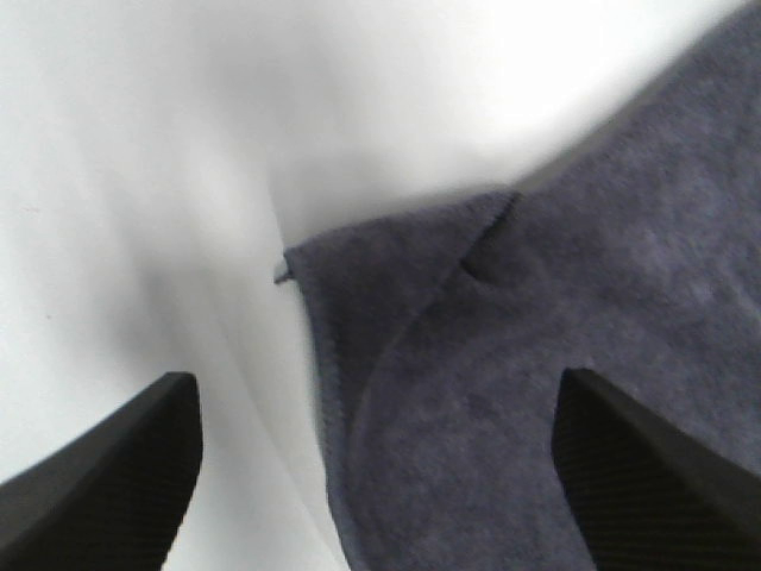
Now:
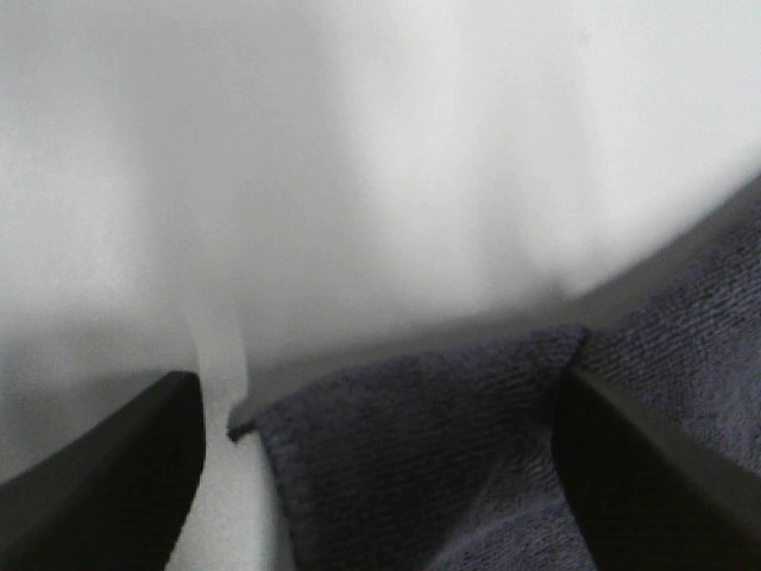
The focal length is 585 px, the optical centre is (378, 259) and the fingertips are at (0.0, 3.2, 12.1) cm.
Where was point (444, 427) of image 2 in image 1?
[410, 254]
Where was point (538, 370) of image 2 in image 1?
[475, 215]
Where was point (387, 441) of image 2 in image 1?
[371, 263]
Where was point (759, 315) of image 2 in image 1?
[651, 170]
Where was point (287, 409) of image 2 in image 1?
[306, 250]
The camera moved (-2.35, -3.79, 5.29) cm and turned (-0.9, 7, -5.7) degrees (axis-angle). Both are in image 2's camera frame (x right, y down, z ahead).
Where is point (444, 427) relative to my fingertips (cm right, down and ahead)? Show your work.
Same point in image 1: (410, 254)
Lens distortion: small
Corrected for the turn = (410, 254) rotated by (0.9, -7, 5.7) degrees = (339, 244)
Shift in y = 244 - 427 = -183 px
Pixels from centre = 244 - 259 = -15 px
Depth = (focal length · move down - pixels from centre · move ahead) / shift = (585 · (-3.79) - (-15) · 5.29) / (-183) = (-2217.15 - (-79.35)) / (-183) = -2137.8 / (-183) = 11.7 cm
Right of the camera = (x - centre x) · depth / focal length = (444 - 378) · 11.7 / 585 = 1.3 cm
Down from the camera = (y - centre y) · depth / focal length = (427 - 259) · 11.7 / 585 = 3.4 cm
From the fingertips = (right, down, depth) - fingertips = (1.3, 3.4, 11.7) - (0.0, 3.2, 12.1) = (1.3, 0.2, -0.4) cm
Would the fingertips close on that exact spot? yes
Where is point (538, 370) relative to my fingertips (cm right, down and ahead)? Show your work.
Same point in image 1: (475, 215)
Lens distortion: small
Corrected for the turn = (475, 215) rotated by (0.9, -7, 5.7) degrees = (407, 213)
Shift in y = 213 - 370 = -157 px
Pixels from centre = 213 - 259 = -46 px
Depth = (focal length · move down - pixels from centre · move ahead) / shift = (585 · (-3.79) - (-46) · 5.29) / (-157) = (-2217.15 - (-243.34)) / (-157) = -1973.81 / (-157) = 12.6 cm
Right of the camera = (x - centre x) · depth / focal length = (538 - 378) · 12.6 / 585 = 3.4 cm
Down from the camera = (y - centre y) · depth / focal length = (370 - 259) · 12.6 / 585 = 2.4 cm
From the fingertips = (right, down, depth) - fingertips = (3.4, 2.4, 12.6) - (0.0, 3.2, 12.1) = (3.4, -0.8, 0.5) cm
Would the fingertips close on that exact spot? maybe
